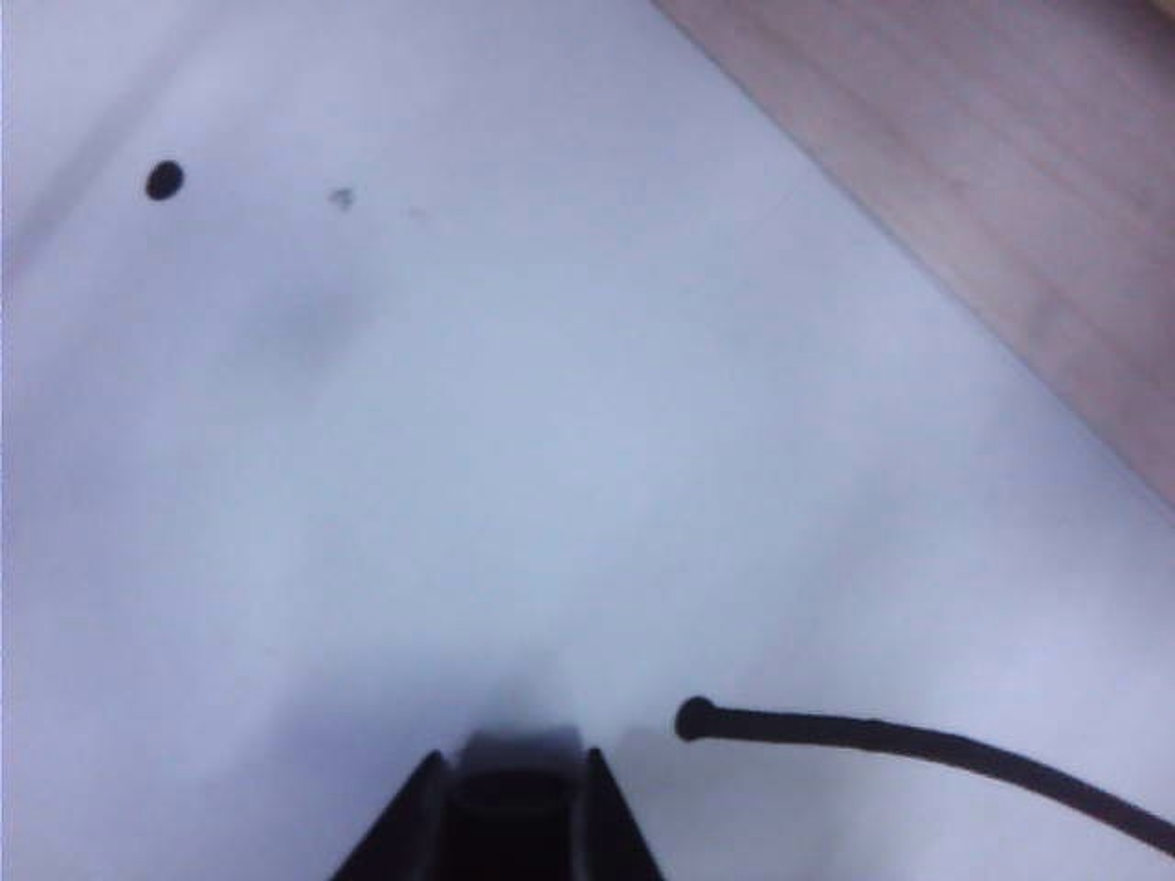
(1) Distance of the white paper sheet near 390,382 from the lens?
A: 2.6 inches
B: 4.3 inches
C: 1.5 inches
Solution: B: 4.3 inches
